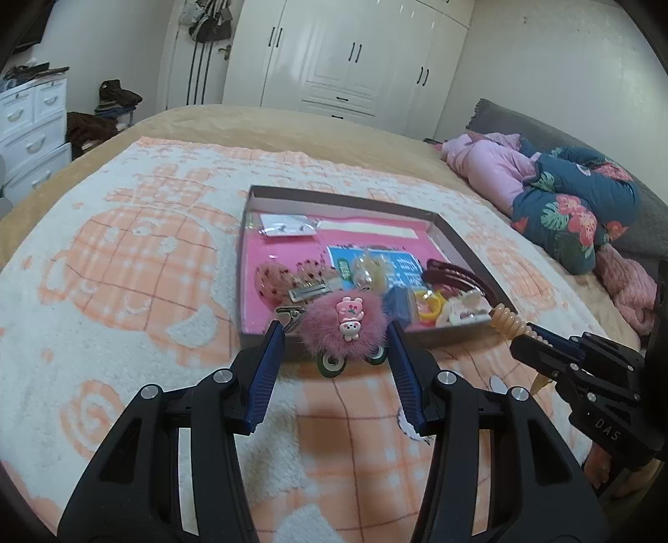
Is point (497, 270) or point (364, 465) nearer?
point (364, 465)

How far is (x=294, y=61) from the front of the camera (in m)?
1.883

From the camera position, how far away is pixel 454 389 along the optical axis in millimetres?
68

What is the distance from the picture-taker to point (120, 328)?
15.0cm

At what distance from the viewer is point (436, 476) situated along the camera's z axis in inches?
1.64

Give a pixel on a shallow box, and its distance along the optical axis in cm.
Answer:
[464,250], 34.7 cm

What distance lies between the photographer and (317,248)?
300 millimetres

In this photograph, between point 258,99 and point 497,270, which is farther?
point 258,99

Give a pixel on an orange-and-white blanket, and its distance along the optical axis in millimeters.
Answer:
[125,272], 193 millimeters

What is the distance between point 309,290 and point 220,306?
80 millimetres

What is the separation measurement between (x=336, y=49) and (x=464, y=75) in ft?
4.630

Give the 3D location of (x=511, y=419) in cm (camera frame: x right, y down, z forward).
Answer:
(5.2, 4.6, 5.2)

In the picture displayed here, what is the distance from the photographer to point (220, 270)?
0.773ft

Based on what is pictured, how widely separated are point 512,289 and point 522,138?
155.5 centimetres

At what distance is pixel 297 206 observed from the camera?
1.126ft

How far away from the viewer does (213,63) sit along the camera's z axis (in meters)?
2.006

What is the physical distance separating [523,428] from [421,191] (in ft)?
2.053

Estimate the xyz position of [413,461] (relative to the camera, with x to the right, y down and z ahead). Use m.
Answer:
(0.056, 0.136, 0.135)

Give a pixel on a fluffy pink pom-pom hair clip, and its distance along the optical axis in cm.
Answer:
(342, 326), 10.0 cm

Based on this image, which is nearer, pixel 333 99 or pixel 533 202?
pixel 533 202
